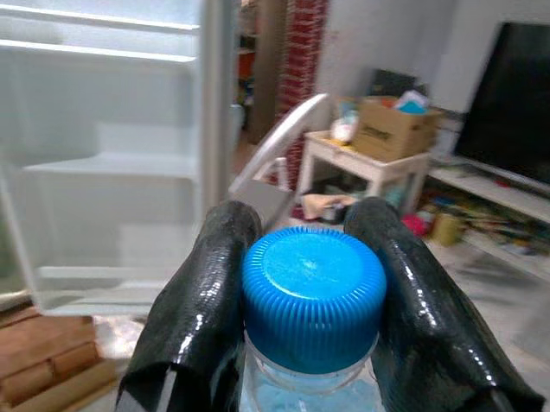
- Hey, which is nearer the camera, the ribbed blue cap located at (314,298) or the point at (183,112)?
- the ribbed blue cap located at (314,298)
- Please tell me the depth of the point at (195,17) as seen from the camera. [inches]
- 20.5 inches
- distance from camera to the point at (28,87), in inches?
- 22.4 inches
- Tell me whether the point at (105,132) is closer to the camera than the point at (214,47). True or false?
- false
